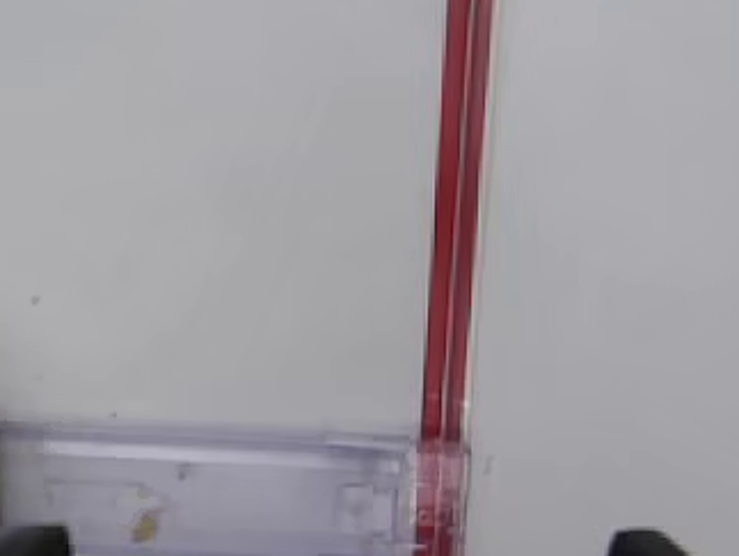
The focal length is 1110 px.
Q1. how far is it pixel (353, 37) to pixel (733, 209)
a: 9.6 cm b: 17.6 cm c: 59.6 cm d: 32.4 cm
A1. a

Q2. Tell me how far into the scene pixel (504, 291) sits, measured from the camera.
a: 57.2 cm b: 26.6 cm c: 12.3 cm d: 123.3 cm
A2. b

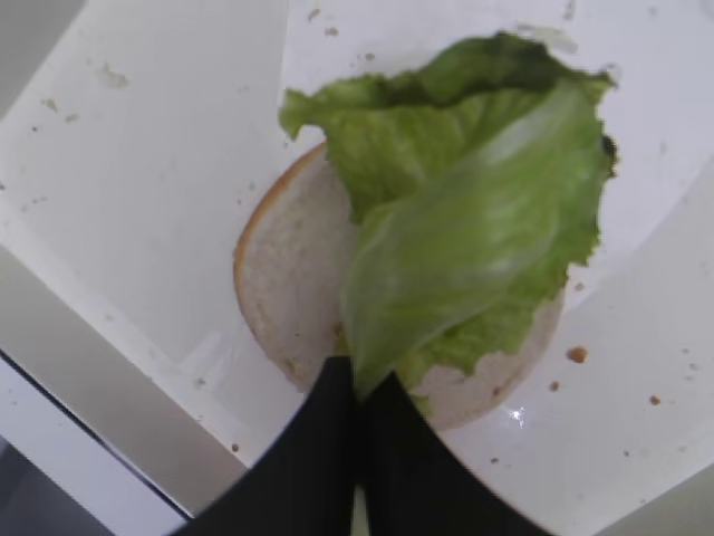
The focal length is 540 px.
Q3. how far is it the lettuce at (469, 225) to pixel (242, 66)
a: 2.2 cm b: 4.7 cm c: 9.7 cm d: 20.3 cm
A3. c

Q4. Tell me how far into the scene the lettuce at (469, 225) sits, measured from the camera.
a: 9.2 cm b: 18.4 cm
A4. a

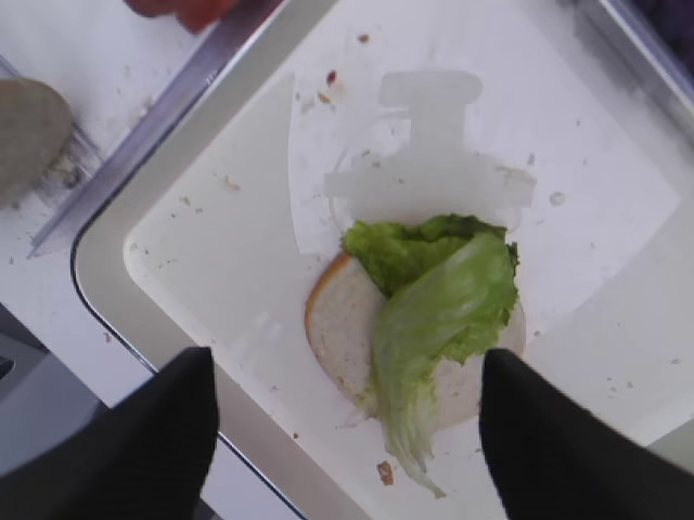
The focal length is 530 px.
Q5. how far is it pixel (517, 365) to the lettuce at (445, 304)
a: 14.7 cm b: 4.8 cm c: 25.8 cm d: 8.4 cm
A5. d

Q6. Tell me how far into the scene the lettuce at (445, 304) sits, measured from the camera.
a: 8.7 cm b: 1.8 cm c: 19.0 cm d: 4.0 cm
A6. c

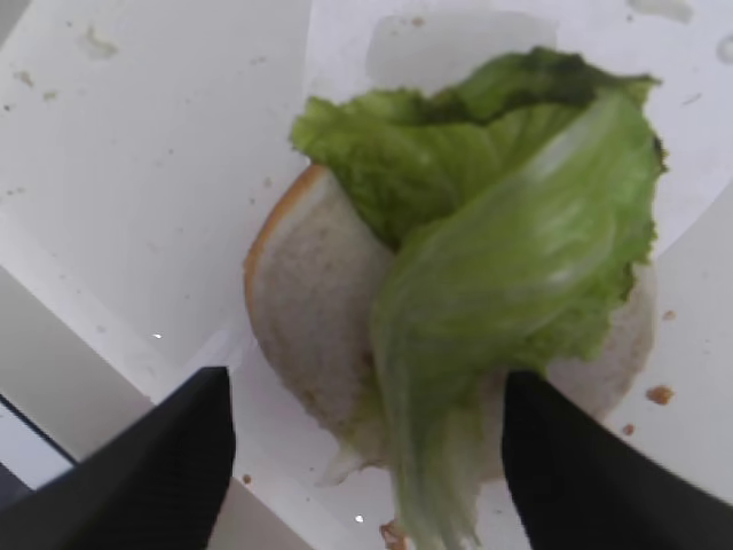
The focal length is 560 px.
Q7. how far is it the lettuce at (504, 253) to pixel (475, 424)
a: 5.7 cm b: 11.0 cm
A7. a

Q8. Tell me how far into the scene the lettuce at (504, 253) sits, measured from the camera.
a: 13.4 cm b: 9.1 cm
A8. b

